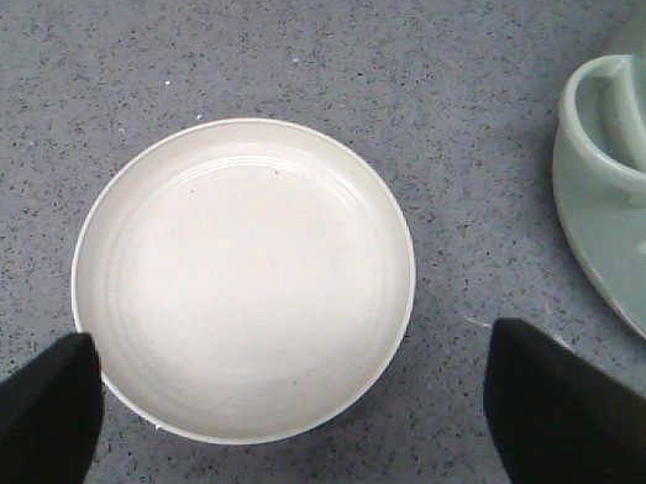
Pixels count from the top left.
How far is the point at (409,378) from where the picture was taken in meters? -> 0.358 meters
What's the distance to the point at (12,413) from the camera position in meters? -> 0.087 meters
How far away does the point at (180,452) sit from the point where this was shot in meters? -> 0.335 meters
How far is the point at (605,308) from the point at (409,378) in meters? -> 0.127 meters
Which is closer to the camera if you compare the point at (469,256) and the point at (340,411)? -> the point at (340,411)
